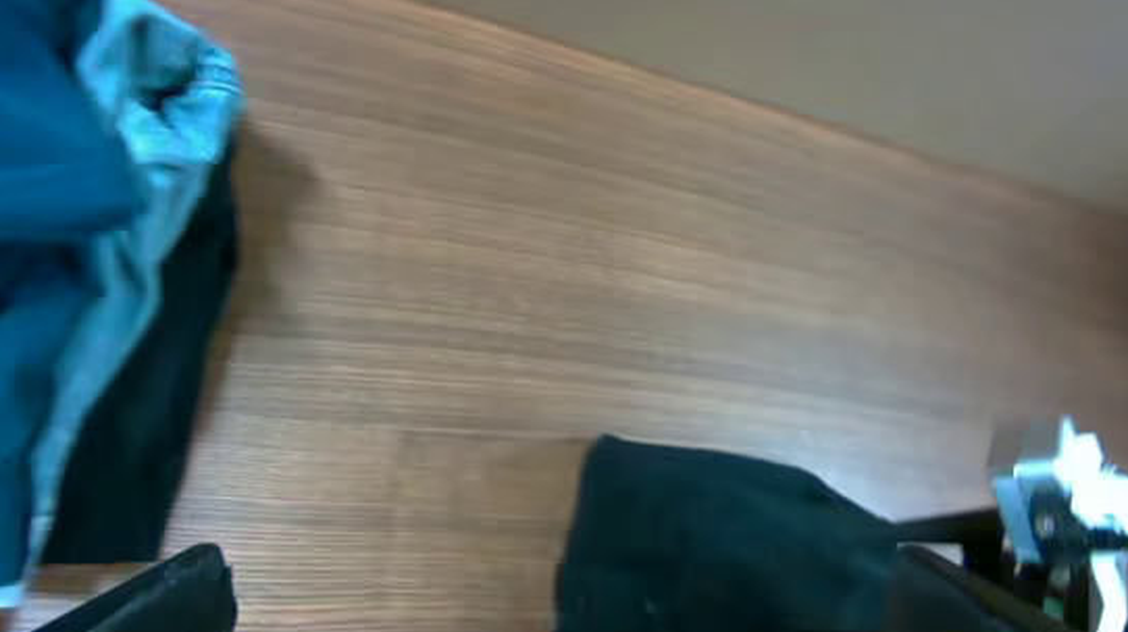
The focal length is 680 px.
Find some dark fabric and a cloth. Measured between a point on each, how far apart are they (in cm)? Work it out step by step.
Dark fabric: pixel (127, 462), depth ≈ 28.2 cm
Cloth: pixel (15, 175), depth ≈ 21.3 cm
Offset in the image plane ≈ 10.5 cm
Depth offset = 28.2 − 21.3 = 6.9 cm
Total distance = √(offset in the image plane² + depth offset²) = √(10.5² + 6.9²) = 12.6 cm
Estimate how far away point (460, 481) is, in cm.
35.8
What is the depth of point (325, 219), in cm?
37.4
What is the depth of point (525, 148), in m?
0.435
